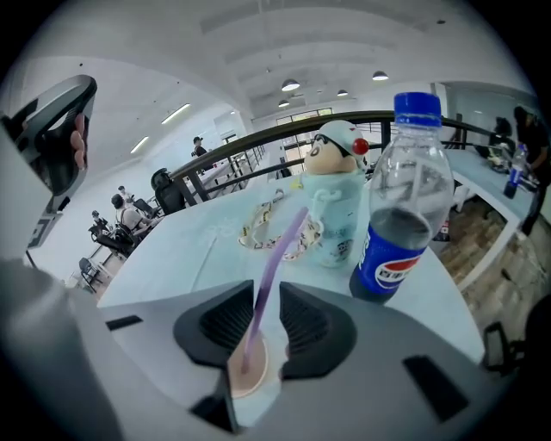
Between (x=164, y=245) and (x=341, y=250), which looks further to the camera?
(x=164, y=245)

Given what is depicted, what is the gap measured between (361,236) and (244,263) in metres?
0.286

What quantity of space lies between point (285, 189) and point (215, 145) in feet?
17.067

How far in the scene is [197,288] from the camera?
291mm

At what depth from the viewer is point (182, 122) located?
12.231 ft

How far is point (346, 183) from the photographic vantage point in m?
0.125

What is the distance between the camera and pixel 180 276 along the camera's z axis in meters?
0.336

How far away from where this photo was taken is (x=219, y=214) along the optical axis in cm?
56.9

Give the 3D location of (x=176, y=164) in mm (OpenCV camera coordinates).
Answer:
(-3863, -2370, 4569)

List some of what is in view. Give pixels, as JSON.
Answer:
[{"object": "purple straw", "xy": [274, 257]}, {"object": "blue-capped cola bottle", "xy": [399, 214]}, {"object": "cartoon-figure container", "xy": [336, 197]}]

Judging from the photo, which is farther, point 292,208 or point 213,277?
point 292,208

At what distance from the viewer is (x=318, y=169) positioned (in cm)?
13.2

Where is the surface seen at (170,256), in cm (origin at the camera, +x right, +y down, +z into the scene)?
(-38.5, 14.1, 43.3)

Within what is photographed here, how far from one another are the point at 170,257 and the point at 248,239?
1.129 feet

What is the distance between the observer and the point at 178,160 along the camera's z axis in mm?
4507

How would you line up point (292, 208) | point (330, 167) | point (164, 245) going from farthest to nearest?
point (164, 245) > point (292, 208) > point (330, 167)

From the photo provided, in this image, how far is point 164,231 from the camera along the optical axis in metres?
0.645

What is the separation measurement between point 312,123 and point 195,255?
0.871 m
